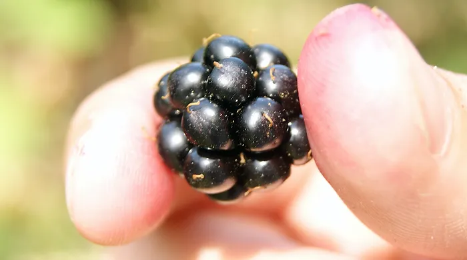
Depth-wise, the spot at pixel <133, 163> or the spot at pixel <417, 104>: which comes first?
(a) the spot at pixel <133, 163>
(b) the spot at pixel <417, 104>
Answer: b
What's the distance to the spot at pixel <247, 157> from the camera position?
(a) 8.3 cm
(b) 12.2 cm
(c) 17.9 cm
Answer: a
Checking: how far is the blackberry near <231, 119> from my camera right now?
(a) 16.5 cm
(b) 34.1 cm
(c) 70.7 cm
(d) 8.0 cm
Answer: d
I want to know how far the spot at pixel <142, 131> is from the blackberry near <231, 119>. (Unit: centimetres)
Answer: 2.0 cm.
how far away is the spot at pixel <247, 157> from the spot at pixel <417, 104>
(Unit: centimetres)
Answer: 2.3 cm.
Depth estimate for the spot at pixel <142, 131>, please.
(a) 14.2 cm
(b) 9.6 cm
Answer: b
